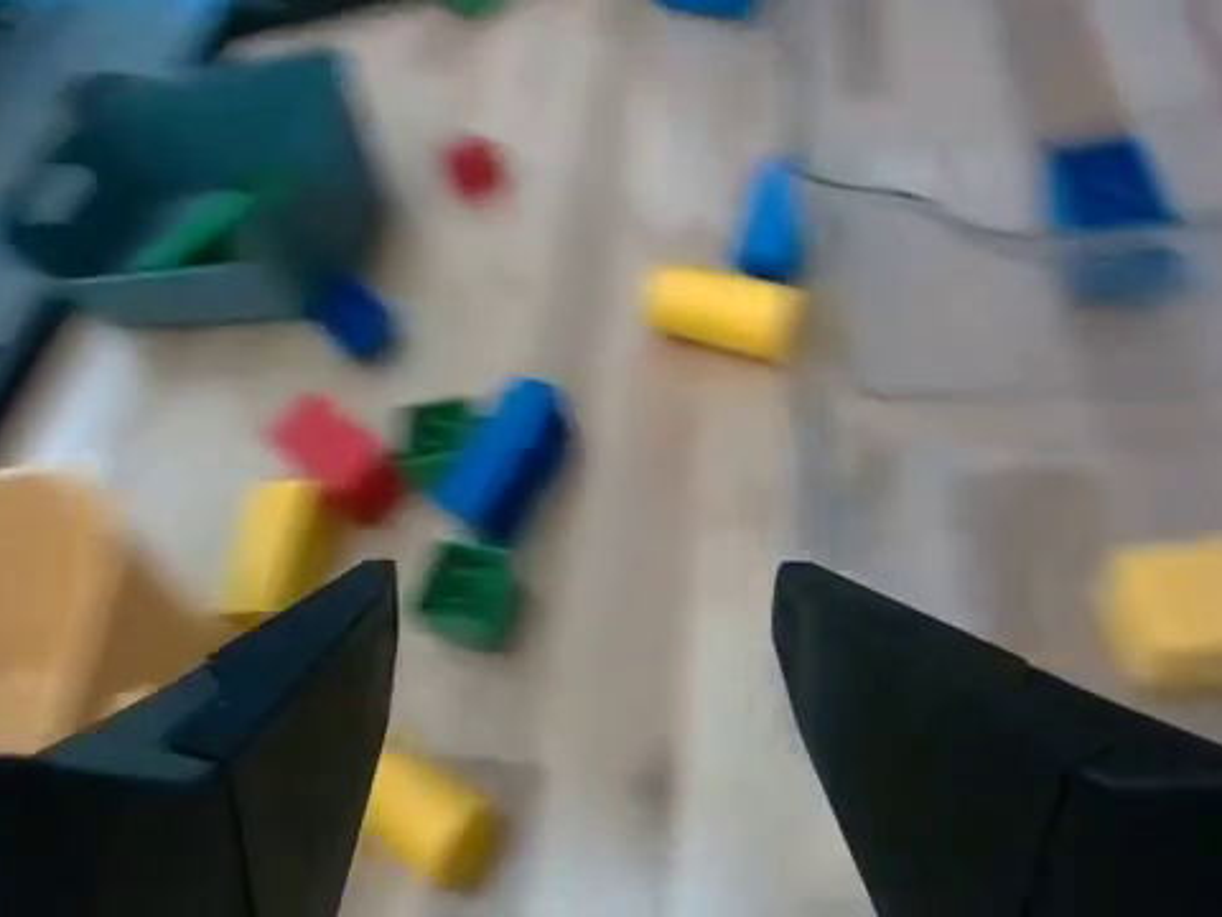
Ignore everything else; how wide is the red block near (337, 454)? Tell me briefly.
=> Approximately 2.9 centimeters.
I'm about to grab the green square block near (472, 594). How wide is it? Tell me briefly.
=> About 3.5 centimeters across.
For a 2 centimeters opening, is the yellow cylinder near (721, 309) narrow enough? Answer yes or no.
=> no
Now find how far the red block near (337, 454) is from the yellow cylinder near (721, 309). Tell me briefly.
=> Roughly 17.2 centimeters in a straight line.
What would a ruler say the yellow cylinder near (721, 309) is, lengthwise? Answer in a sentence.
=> My estimate is 6.4 centimeters.
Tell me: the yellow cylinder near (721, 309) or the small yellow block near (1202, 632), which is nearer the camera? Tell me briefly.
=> The small yellow block, it seems.
